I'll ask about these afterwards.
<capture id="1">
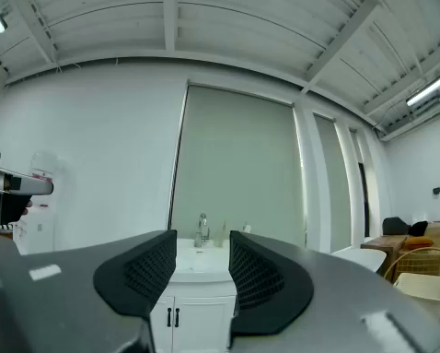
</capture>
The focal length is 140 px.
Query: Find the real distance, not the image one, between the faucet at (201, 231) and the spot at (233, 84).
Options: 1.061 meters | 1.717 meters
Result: 1.717 meters
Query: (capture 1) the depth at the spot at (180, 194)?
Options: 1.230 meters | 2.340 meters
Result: 1.230 meters
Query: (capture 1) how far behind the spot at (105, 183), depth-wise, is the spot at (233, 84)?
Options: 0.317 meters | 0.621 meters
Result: 0.621 meters
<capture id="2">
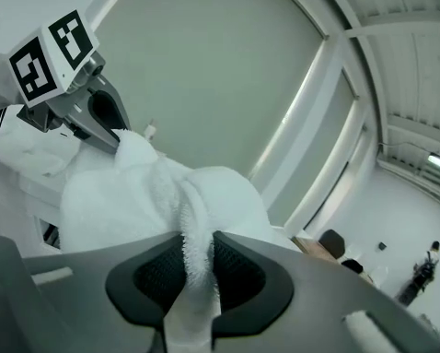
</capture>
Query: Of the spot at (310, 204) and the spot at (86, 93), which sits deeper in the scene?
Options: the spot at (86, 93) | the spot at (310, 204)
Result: the spot at (310, 204)
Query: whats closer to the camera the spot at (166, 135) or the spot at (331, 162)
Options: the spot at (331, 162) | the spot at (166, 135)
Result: the spot at (166, 135)
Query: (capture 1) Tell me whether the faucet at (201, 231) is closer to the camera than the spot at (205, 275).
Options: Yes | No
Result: No
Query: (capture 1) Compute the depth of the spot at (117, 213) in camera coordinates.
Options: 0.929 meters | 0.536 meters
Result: 0.929 meters
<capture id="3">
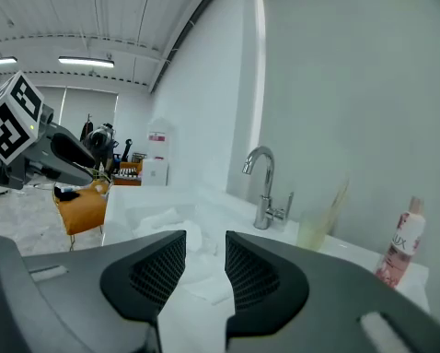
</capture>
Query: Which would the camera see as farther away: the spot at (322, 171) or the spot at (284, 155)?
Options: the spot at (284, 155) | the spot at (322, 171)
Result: the spot at (284, 155)
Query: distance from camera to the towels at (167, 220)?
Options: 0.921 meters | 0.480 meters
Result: 0.480 meters
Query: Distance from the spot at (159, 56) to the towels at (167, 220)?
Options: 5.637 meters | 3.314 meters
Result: 3.314 meters
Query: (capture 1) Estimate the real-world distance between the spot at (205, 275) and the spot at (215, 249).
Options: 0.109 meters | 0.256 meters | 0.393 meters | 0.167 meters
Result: 0.393 meters
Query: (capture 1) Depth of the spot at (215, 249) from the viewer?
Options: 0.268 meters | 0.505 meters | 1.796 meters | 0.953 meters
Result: 0.953 meters
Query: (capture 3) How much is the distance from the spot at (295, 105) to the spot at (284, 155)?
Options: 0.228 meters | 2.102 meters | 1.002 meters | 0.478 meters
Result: 0.228 meters
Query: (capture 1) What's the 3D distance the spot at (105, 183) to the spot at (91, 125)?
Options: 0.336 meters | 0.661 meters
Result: 0.661 meters
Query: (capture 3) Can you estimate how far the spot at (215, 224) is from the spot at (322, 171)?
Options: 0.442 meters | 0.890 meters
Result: 0.442 meters
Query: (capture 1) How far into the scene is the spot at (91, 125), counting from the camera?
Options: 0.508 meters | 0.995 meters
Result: 0.995 meters
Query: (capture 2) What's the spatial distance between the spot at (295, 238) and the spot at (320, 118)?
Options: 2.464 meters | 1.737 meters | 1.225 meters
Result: 1.225 meters
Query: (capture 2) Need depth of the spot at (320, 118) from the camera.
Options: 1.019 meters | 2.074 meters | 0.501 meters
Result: 1.019 meters
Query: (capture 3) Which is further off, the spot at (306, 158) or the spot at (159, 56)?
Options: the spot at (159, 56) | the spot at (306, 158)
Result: the spot at (159, 56)
